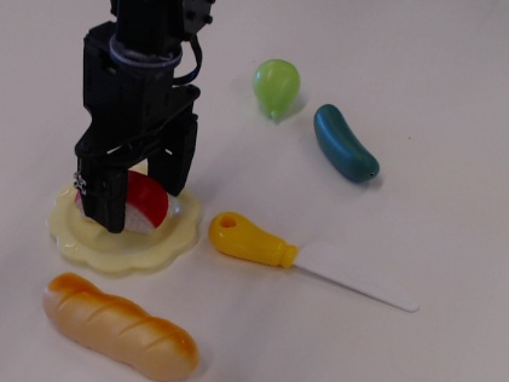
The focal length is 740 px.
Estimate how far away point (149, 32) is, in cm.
38.2
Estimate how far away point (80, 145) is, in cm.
40.8
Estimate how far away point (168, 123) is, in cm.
46.2
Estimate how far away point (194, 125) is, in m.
0.460
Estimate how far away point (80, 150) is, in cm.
40.5
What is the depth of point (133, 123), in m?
0.419
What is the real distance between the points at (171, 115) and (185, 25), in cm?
6.8
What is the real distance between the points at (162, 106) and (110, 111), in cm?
3.1
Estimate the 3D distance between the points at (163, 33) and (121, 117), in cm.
6.2
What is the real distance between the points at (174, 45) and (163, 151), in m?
0.093
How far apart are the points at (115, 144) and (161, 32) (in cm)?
6.8
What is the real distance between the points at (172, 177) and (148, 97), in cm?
8.7
